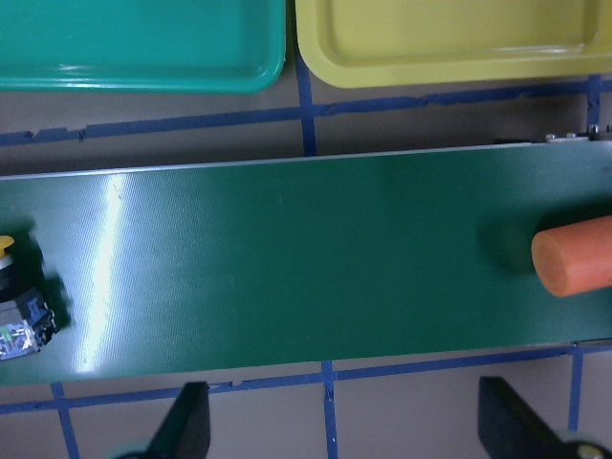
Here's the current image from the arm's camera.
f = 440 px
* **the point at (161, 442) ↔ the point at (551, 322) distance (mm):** 306
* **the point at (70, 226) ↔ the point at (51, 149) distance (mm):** 92
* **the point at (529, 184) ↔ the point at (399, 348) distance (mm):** 147
